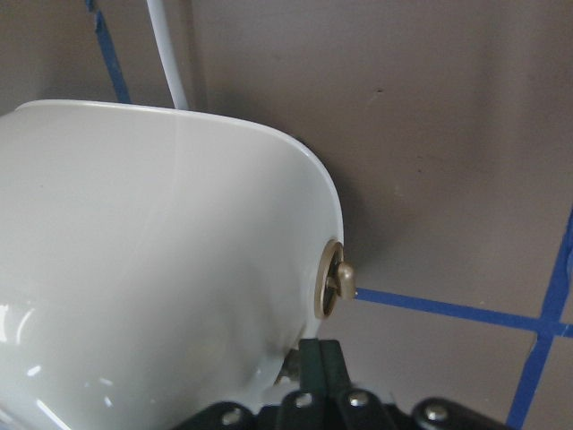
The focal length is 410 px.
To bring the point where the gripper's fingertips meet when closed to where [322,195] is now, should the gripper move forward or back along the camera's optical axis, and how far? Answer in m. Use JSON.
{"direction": "forward", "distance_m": 0.035}

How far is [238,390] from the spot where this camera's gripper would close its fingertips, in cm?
3.4

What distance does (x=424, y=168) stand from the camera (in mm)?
201

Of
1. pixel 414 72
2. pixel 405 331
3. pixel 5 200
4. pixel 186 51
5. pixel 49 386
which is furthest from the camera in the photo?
pixel 405 331

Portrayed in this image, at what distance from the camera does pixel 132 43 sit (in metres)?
0.223

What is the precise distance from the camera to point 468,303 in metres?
0.234

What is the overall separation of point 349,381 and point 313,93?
0.434 feet

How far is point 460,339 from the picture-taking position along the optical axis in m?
0.251

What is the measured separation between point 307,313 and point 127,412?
0.090 metres

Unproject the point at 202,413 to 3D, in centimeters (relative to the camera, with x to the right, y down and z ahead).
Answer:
(-2.3, 5.2, 10.7)

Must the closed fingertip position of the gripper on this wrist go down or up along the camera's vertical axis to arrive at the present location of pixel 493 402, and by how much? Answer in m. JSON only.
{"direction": "down", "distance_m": 0.064}

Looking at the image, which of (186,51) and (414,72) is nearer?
(414,72)

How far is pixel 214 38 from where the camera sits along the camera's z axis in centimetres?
20.4

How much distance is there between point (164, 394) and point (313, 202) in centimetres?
10.1

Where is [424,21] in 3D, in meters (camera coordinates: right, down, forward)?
(0.054, -0.077, 0.167)

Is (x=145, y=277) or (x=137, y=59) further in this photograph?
(x=137, y=59)

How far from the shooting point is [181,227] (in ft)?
0.467

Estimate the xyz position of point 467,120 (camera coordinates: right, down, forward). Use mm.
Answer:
(77, -40, 182)

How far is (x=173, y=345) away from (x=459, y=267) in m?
0.162

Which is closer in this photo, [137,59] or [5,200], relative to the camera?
[5,200]

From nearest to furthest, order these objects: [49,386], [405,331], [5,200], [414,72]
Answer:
[49,386]
[5,200]
[414,72]
[405,331]

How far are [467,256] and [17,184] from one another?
0.211 meters

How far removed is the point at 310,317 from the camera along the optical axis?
18.7cm

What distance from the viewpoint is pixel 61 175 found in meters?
0.166

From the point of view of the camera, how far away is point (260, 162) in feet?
0.583

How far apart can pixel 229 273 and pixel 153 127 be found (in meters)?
0.097

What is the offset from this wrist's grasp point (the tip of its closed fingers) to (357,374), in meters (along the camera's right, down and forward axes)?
(0.038, 0.060, 0.145)
